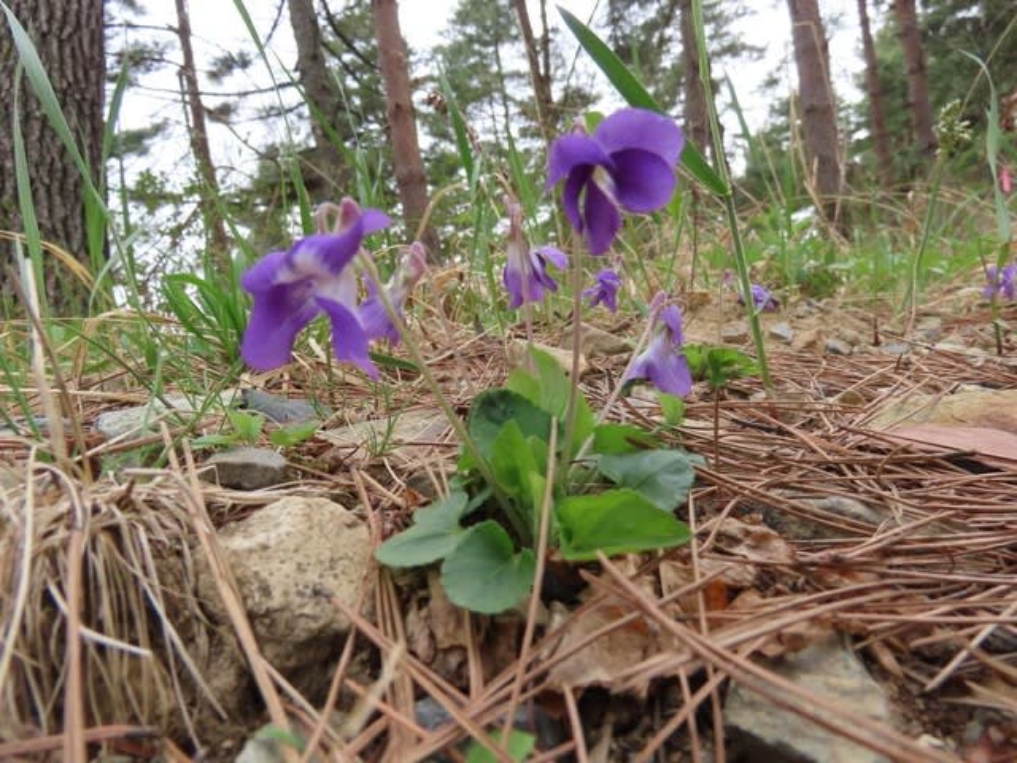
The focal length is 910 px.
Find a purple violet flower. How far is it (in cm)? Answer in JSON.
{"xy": [310, 293], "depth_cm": 16.4}
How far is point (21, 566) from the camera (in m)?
0.137
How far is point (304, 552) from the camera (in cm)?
15.9
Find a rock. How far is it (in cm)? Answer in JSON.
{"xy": [286, 592], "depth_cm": 15.2}
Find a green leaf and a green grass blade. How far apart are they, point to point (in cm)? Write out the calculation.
Green leaf: pixel (615, 525), depth ~ 15.5 cm
Green grass blade: pixel (27, 204), depth ~ 20.0 cm
Offset in the image plane ~ 13.9 cm
Depth offset = 20.0 - 15.5 = 4.5 cm
Straight-line distance = sqrt(offset in the image plane**2 + depth offset**2) = sqrt(13.9**2 + 4.5**2) = 14.6 cm
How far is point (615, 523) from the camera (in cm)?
15.5
